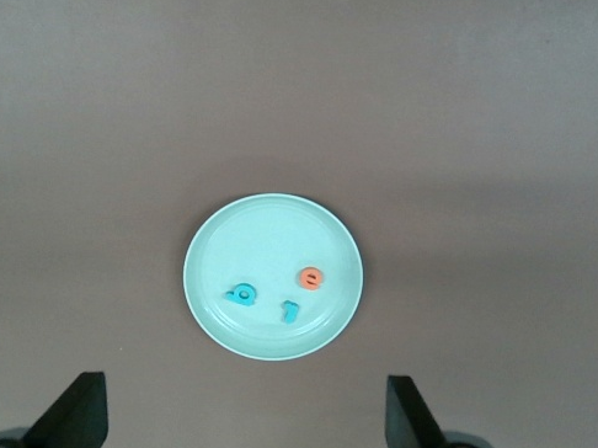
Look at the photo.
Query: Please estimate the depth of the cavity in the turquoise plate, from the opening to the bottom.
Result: 0.7 inches
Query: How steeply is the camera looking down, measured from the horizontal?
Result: 74°
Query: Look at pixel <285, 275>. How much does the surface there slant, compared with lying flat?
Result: 1°
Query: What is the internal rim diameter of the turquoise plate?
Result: 7.4 inches
